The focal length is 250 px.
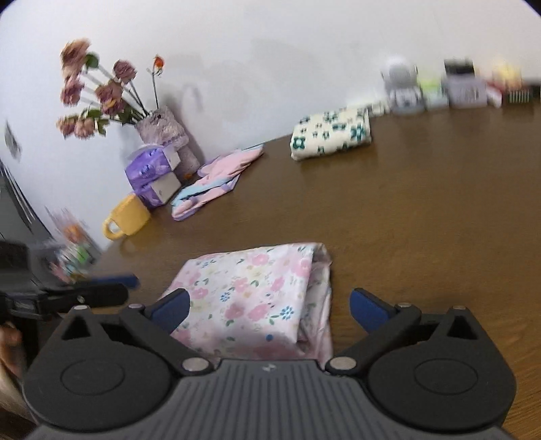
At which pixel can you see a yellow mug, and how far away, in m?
(127,218), 0.570 m

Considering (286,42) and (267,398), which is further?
(286,42)

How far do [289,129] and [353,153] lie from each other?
0.272 meters

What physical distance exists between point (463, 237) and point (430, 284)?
0.069 m

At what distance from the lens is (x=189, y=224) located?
0.458 meters

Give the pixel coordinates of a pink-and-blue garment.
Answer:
(216, 183)

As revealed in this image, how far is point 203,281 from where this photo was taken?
0.233m

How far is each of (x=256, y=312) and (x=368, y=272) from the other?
0.113 metres

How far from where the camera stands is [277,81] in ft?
1.876

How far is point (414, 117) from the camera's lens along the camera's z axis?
1.554 feet

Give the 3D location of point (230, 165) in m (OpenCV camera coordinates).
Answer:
(-0.092, -0.150, 0.571)

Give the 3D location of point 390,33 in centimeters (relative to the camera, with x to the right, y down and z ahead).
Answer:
(27.7, -45.3, 40.0)

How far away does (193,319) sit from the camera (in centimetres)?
19.8

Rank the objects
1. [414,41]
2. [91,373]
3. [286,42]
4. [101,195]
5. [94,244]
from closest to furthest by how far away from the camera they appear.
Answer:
[91,373], [414,41], [286,42], [101,195], [94,244]

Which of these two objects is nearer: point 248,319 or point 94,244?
point 248,319

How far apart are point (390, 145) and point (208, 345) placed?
0.433 meters

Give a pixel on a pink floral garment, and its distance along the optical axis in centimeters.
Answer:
(257, 294), 19.0 centimeters

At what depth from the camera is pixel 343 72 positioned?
0.508m

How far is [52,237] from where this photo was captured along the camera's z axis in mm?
1490

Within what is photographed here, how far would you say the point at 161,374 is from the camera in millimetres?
48
